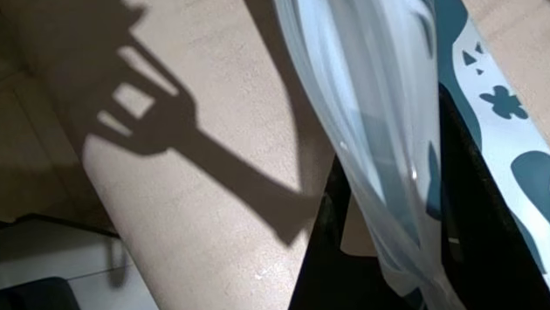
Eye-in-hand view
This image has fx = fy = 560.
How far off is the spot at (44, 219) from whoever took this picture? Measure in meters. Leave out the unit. 0.788
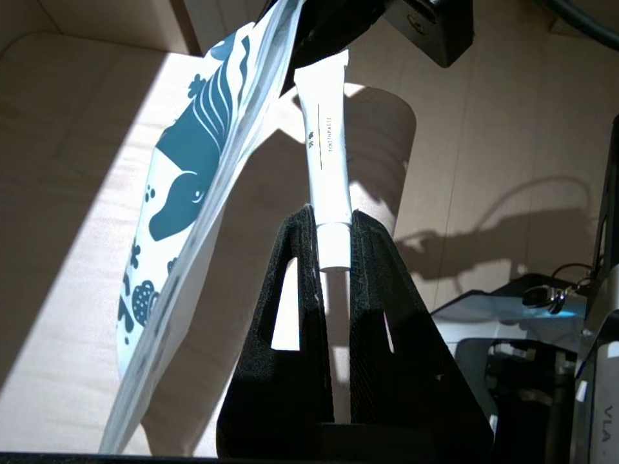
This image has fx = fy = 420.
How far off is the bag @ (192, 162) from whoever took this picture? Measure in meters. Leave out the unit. 0.177
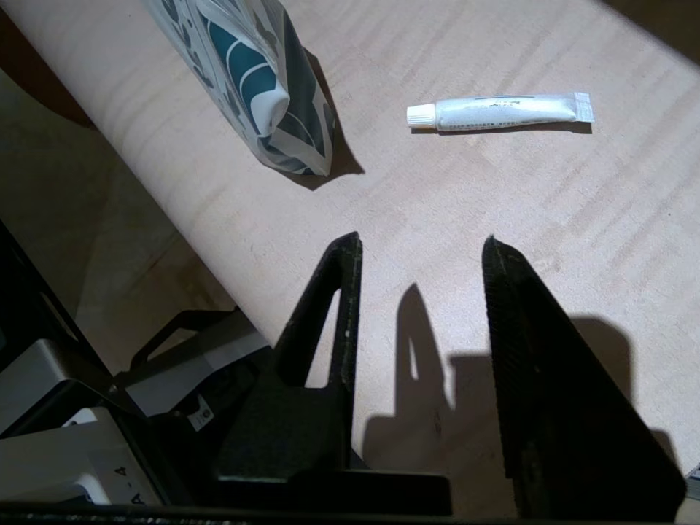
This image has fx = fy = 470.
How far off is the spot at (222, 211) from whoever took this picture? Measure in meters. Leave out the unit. 0.235
